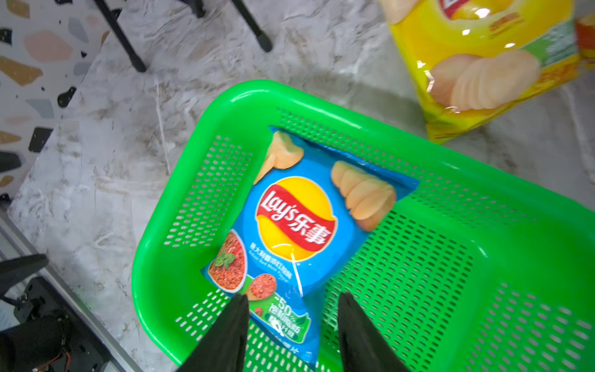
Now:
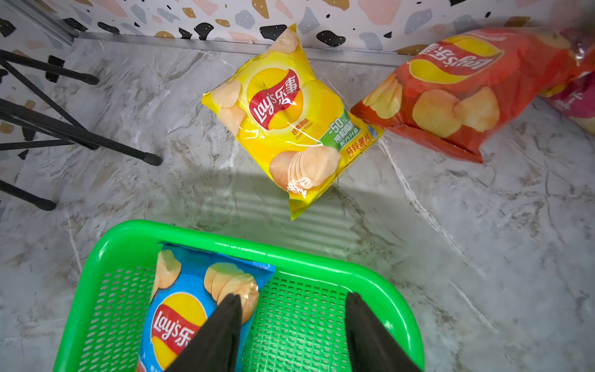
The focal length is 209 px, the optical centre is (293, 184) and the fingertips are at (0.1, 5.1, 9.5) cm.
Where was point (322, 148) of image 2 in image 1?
[524, 57]
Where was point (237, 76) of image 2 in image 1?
out of view
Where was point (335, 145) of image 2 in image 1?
[542, 59]
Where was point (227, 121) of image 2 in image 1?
[391, 3]
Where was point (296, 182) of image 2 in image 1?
[464, 97]
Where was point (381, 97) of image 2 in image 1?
out of view
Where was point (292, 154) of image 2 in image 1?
[473, 59]
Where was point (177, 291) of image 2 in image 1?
[297, 175]
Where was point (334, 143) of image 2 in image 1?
[542, 55]
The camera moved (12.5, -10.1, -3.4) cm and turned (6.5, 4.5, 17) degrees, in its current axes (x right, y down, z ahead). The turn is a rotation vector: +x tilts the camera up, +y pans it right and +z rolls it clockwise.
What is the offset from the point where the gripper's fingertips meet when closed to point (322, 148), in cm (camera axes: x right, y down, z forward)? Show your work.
Same point in image 1: (524, 57)
Lens distortion: small
With the camera's turn undone = (524, 57) rotated by (-6.5, -4.5, -17) degrees = (440, 44)
Shift in x = 440 − 322 = 118 px
Pixels from centre = 440 − 293 = 147 px
Depth = (focal length × move right − pixels from centre × move ahead) / shift = (209 × 12.5 − 147 × (-3.4)) / 118 = (2612.5 − (-499.8)) / 118 = 3112.3 / 118 = 26.4 cm
Right of the camera ≈ 3.7 cm
Down from the camera ≈ -4.3 cm
From the fingertips = (right, down, depth) − fingertips = (3.7, -4.3, 26.4) − (0.1, 5.1, 9.5) = (3.6, -9.4, 16.9) cm
Would closing now pinch that exact spot? no
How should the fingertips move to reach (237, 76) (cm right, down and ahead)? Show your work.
Same point in image 1: out of view, so can't triangulate
Depth by eye ≈ 27.5 cm
Right of the camera ≈ -7.3 cm
Down from the camera ≈ -13.4 cm
From the fingertips = (right, down, depth) − fingertips = (-7.3, -13.4, 27.5) − (0.1, 5.1, 9.5) = (-7.4, -18.5, 18.0) cm
Would closing now pinch that exact spot? no
